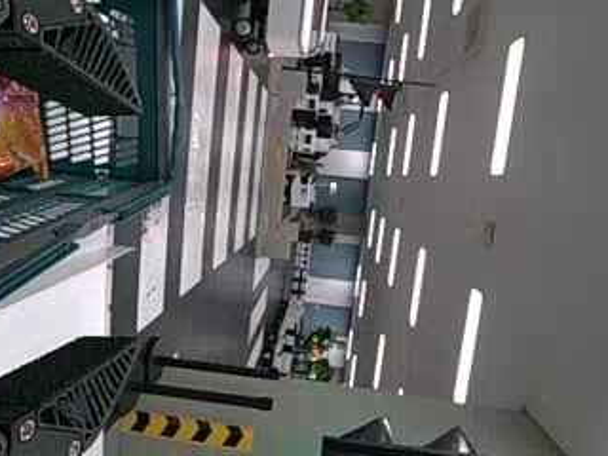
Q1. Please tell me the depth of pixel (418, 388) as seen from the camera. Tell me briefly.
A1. Maybe 18.9 feet.

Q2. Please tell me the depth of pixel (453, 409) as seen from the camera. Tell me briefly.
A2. Maybe 9.8 feet.

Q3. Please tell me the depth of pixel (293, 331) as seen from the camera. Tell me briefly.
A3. Maybe 34.6 feet.

